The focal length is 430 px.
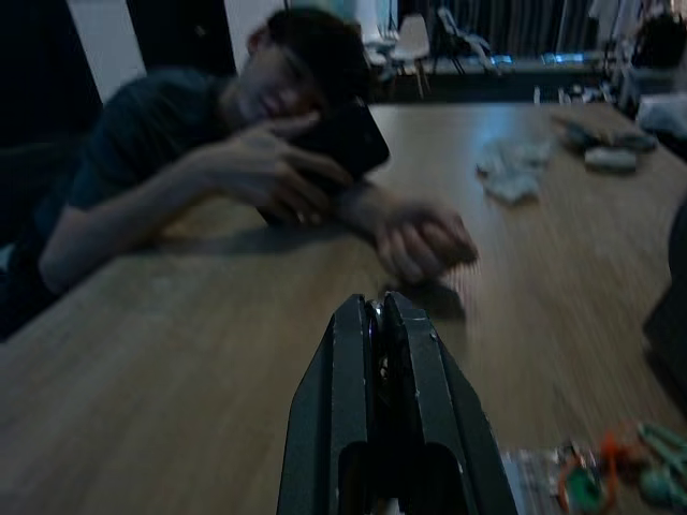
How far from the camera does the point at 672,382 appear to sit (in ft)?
0.846

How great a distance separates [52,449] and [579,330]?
0.348 metres

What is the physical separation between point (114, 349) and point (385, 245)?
8.96 inches

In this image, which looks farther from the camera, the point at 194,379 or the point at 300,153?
the point at 300,153

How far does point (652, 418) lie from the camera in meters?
0.237

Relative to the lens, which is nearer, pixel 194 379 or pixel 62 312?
pixel 194 379

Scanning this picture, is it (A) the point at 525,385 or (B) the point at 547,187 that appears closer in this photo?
(A) the point at 525,385

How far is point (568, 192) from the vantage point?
506 mm

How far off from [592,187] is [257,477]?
491 millimetres

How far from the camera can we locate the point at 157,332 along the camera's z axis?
34.1 cm

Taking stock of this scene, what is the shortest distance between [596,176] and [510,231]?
198 mm

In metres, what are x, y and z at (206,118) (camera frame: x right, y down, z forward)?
(-0.207, -0.214, 0.652)

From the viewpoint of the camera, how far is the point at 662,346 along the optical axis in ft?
0.841

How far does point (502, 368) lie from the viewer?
28.0cm

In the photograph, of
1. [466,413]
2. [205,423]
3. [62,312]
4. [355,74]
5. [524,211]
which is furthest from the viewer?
[355,74]

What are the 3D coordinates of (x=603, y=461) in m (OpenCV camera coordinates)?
(0.133, 0.103, 0.218)

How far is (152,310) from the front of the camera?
14.47 inches

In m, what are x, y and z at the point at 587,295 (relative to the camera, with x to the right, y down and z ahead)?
(0.192, 0.028, 0.337)

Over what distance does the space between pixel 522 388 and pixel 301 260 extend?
9.11 inches

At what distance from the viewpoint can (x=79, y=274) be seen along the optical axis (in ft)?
1.553

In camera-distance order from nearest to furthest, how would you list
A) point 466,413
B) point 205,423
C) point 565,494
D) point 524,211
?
point 466,413
point 565,494
point 205,423
point 524,211

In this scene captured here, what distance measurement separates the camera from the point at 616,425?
0.235m

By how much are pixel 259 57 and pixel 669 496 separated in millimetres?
656
